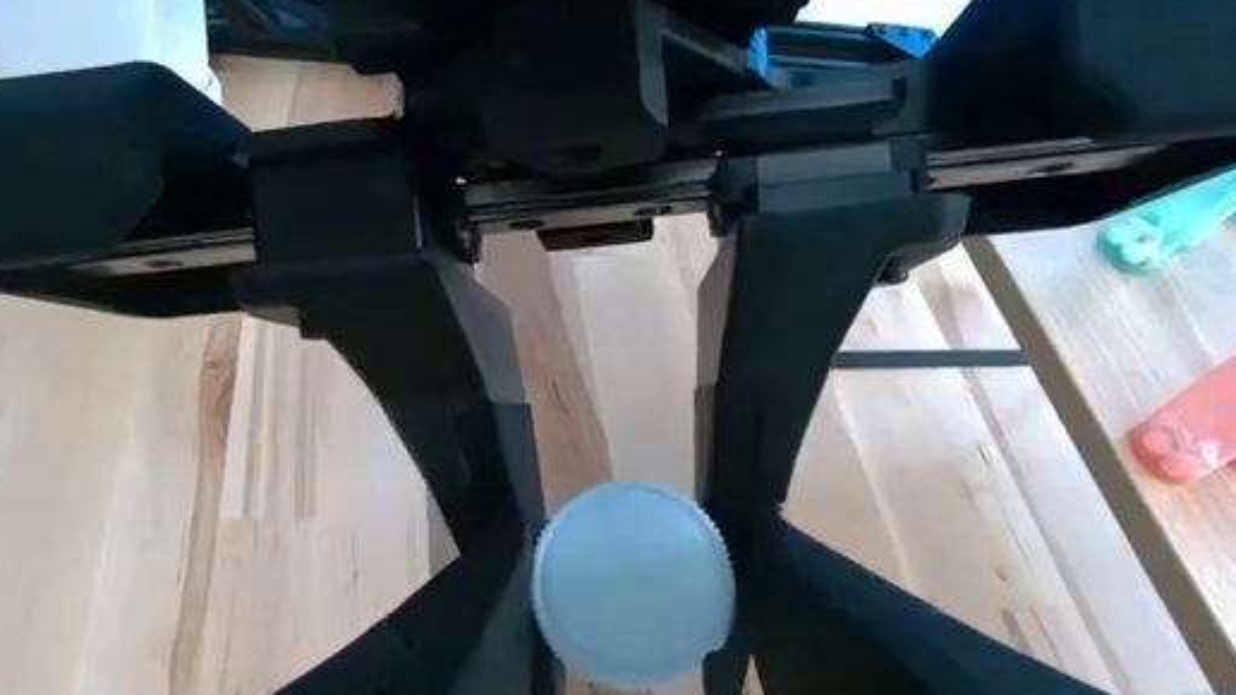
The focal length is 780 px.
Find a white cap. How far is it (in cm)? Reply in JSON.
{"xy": [631, 573], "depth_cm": 9.7}
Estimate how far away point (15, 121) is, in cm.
8.8
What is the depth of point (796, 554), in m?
0.09
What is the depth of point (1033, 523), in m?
0.40
